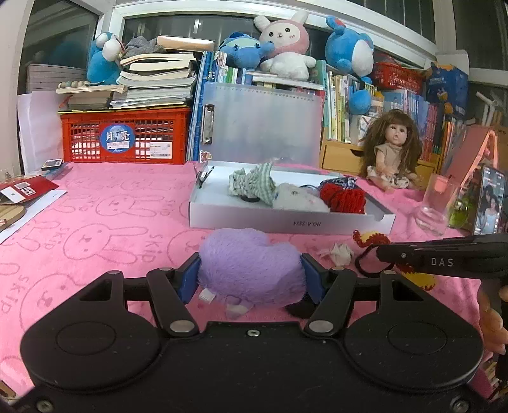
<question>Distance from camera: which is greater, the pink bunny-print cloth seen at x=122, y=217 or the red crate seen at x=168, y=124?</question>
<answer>I'd go with the red crate.</answer>
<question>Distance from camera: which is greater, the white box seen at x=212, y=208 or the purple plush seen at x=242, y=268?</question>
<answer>I'd go with the white box.</answer>
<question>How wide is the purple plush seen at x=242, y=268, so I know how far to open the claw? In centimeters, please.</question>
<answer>5.8 cm, roughly.</answer>
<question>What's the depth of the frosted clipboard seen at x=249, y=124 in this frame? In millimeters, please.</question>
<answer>Its depth is about 578 mm.</answer>
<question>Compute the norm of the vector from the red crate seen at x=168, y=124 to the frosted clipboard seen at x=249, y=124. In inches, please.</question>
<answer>That's roughly 8.0 in.</answer>
